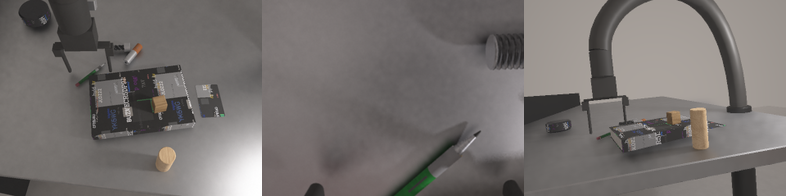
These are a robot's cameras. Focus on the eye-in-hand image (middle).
camera proximity the pen at column 414, row 187 vs point column 437, row 12: point column 437, row 12
camera proximity point column 354, row 160 vs point column 354, row 19: point column 354, row 19
spatial distance point column 489, row 106 to the pen at column 414, row 187: 6.0 cm
point column 354, row 19 ↔ point column 355, row 53 distance: 1.6 cm
point column 474, row 126 distance from viewpoint: 13.3 cm
